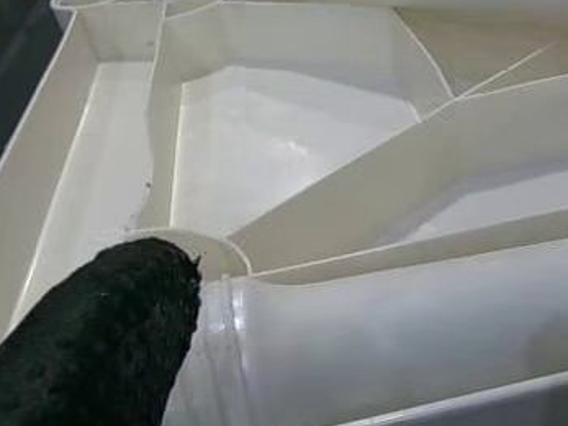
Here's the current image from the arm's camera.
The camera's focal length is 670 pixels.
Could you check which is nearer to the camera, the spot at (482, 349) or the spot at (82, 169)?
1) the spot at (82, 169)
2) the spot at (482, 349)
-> 2
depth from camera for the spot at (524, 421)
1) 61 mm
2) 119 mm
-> 2
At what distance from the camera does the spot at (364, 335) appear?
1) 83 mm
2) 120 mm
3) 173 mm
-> 2
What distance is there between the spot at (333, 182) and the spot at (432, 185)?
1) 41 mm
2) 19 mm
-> 1
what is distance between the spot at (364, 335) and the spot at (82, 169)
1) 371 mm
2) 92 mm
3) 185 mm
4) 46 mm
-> 3
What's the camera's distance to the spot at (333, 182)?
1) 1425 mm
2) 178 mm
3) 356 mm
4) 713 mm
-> 2
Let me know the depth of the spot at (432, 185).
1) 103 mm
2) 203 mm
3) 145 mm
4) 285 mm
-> 2
